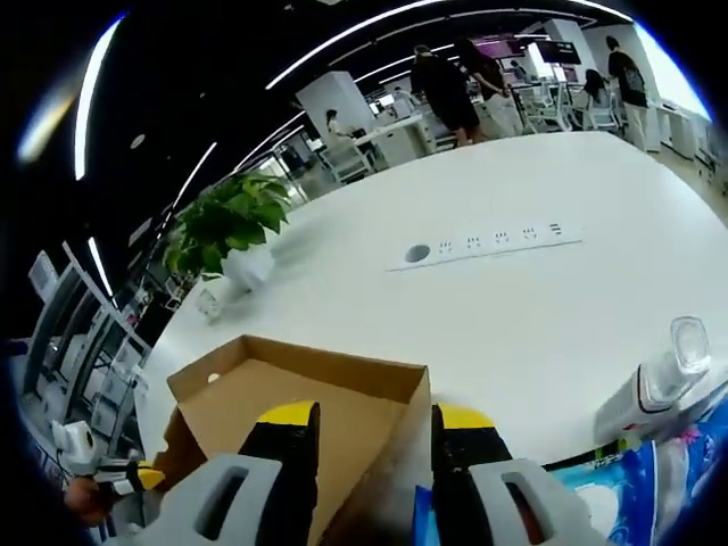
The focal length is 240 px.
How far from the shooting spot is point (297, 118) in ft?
13.854

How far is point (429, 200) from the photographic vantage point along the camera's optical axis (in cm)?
47.9

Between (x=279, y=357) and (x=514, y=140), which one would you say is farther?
(x=514, y=140)

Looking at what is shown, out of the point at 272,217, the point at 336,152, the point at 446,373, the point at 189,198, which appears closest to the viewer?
the point at 446,373

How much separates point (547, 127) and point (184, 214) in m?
2.913

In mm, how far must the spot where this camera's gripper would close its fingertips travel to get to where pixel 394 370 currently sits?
60

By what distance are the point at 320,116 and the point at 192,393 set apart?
18.400 ft

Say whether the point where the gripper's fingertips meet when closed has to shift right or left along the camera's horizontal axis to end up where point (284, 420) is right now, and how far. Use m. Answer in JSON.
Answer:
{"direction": "left", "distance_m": 0.047}

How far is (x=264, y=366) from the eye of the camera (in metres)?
0.303

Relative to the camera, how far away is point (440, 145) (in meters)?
2.401

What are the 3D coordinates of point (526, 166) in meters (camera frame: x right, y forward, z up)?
(0.344, 0.414, 0.287)

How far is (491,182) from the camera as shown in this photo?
1.384ft

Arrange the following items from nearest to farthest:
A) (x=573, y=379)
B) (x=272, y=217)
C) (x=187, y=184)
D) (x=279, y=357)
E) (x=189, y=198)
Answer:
(x=573, y=379) < (x=279, y=357) < (x=272, y=217) < (x=187, y=184) < (x=189, y=198)

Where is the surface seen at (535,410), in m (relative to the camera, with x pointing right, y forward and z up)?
(0.127, 0.143, -0.093)

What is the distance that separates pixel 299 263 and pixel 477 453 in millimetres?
555

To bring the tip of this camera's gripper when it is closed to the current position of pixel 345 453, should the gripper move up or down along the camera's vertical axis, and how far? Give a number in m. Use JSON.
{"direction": "down", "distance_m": 0.064}

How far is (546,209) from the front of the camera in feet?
0.951

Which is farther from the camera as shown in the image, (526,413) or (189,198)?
(189,198)

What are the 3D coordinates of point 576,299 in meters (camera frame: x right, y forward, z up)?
(0.205, 0.182, -0.007)

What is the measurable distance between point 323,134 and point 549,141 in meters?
5.224

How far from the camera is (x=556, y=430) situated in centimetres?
12.0

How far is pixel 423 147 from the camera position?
8.771 ft

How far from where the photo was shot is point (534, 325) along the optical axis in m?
0.193

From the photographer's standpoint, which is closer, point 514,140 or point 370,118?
point 514,140

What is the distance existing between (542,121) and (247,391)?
125.09 inches

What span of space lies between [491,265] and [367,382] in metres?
0.201

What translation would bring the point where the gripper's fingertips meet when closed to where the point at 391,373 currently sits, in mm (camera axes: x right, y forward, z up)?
(3, 62, -11)
